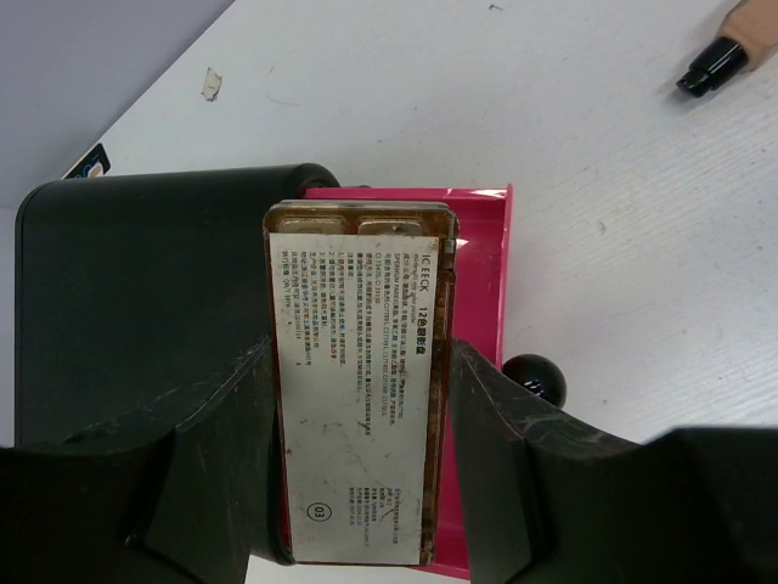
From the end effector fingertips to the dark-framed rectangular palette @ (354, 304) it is 2 centimeters.
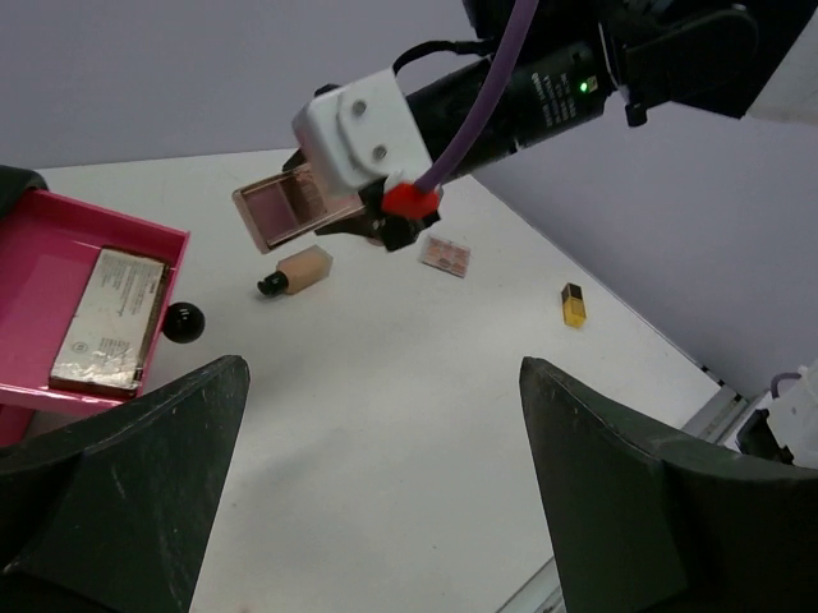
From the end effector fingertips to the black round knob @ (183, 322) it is 25 centimeters.
